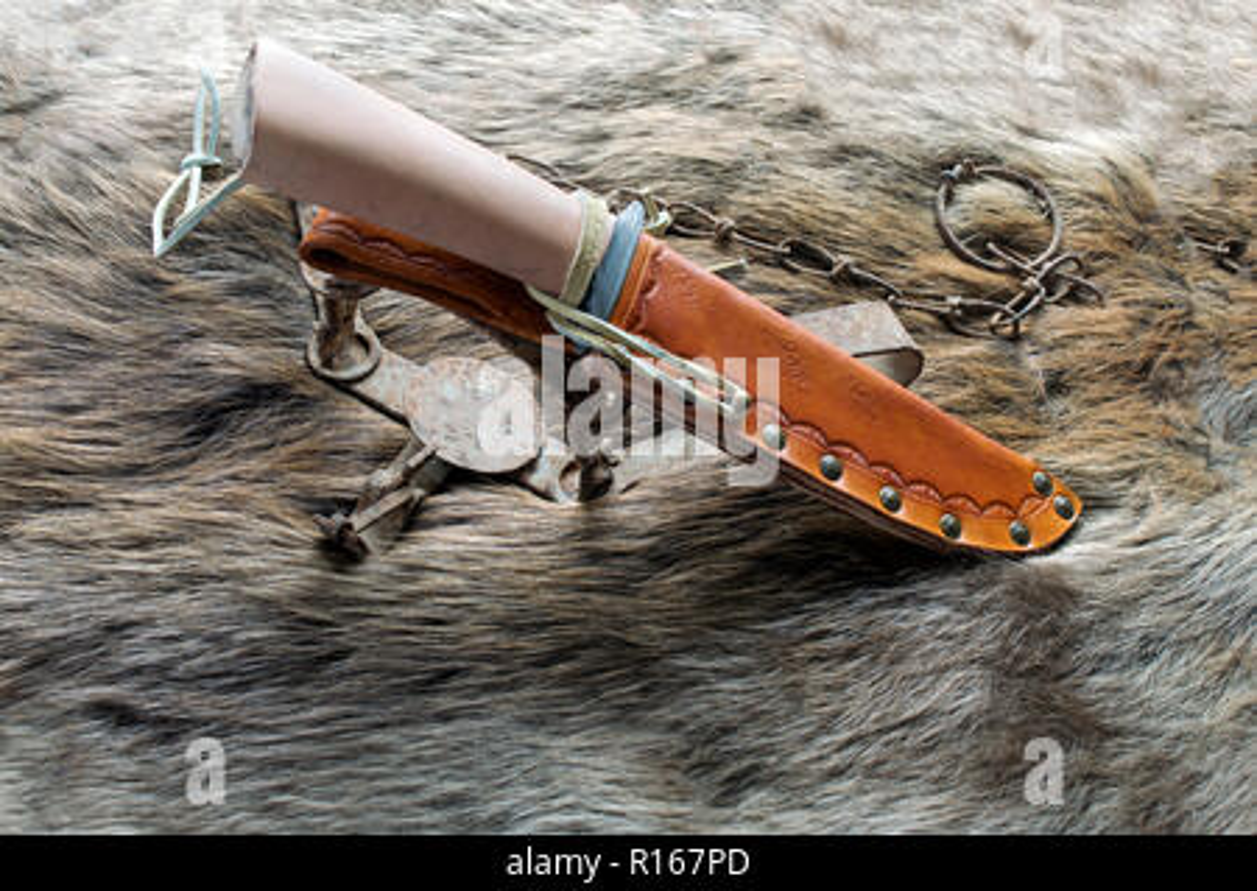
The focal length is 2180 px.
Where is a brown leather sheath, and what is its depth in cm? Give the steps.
Pixel: (805, 411)
Edges: (325, 210), (1074, 523)
Size in pixels = sqrt((1074 - 325)**2 + (523 - 210)**2) = 812 px
Physical size ~ 23.1 cm
Depth = focal length * physical size / size in pixels = 2180 * 23.1 / 812 = 62.0 cm
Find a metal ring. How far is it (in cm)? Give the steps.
Pixel: (1006, 177)
Edges: (934, 202), (1062, 230)
Size in pixels = sqrt((1062 - 934)**2 + (230 - 202)**2) = 131 px
Physical size ~ 4.3 cm
Depth = focal length * physical size / size in pixels = 2180 * 4.3 / 131 = 71.6 cm
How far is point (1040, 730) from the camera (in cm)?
61.3
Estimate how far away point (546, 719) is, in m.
0.615
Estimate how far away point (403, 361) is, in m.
0.658
